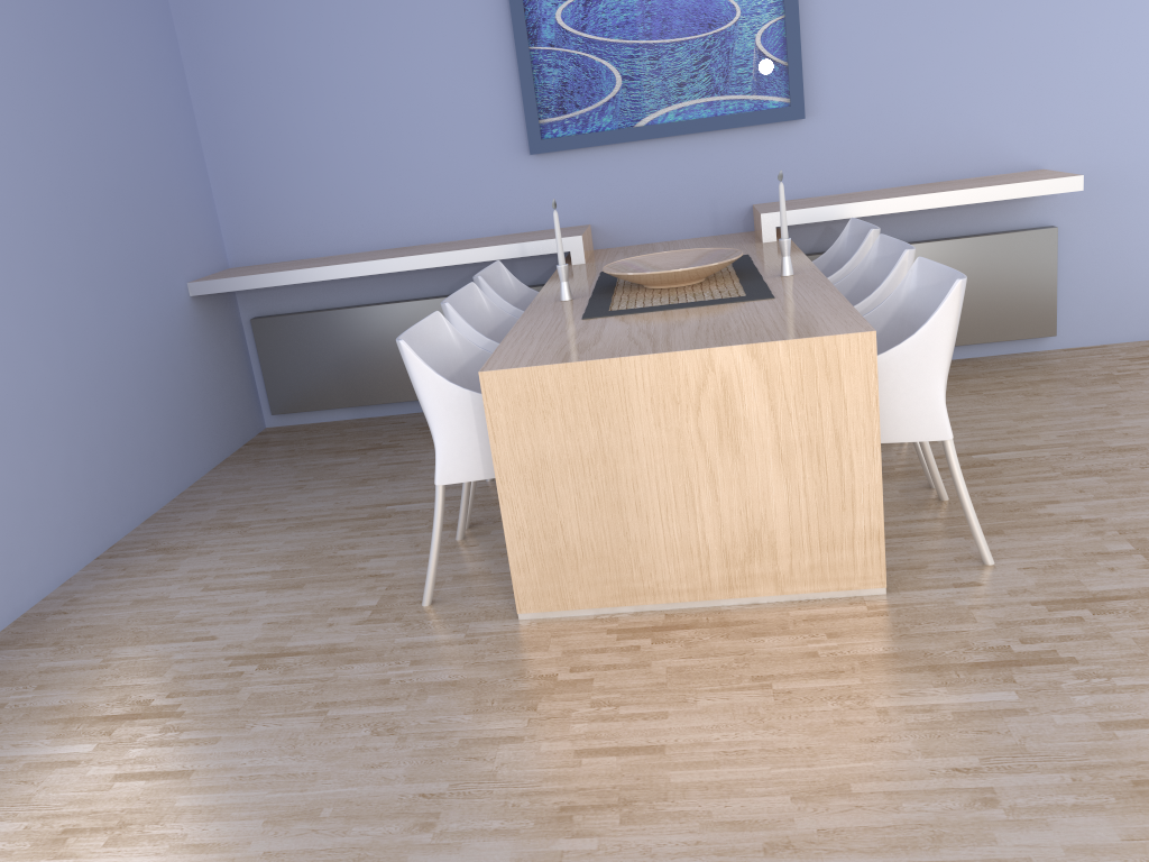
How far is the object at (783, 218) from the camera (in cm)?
333.2
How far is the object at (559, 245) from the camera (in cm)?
343.0
